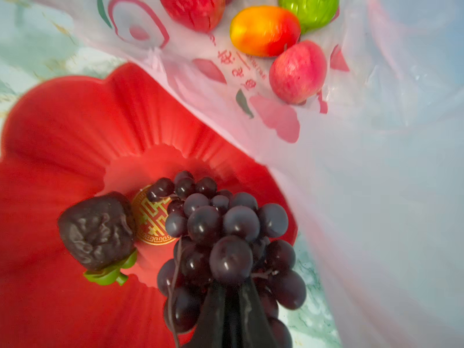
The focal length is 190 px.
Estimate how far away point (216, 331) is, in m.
0.056
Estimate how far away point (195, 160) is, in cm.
21.5
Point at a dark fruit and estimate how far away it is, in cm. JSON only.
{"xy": [272, 214], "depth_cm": 10.5}
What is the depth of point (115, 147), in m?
0.193
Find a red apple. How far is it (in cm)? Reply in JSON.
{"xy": [199, 15], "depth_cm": 19.4}
